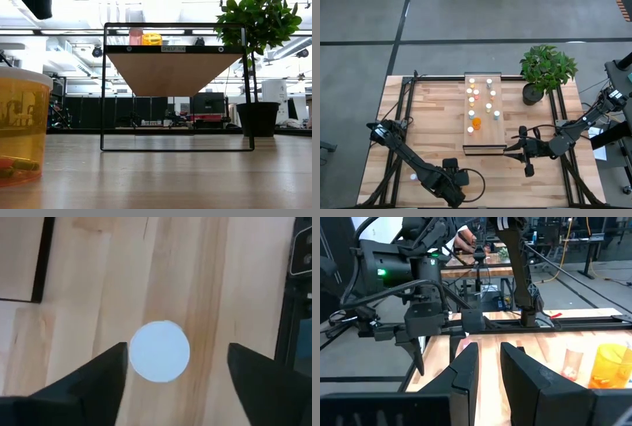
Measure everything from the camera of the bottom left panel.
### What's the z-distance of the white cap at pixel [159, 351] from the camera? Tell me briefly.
Along the camera's viewing axis, the white cap at pixel [159, 351] is 6.4 inches out.

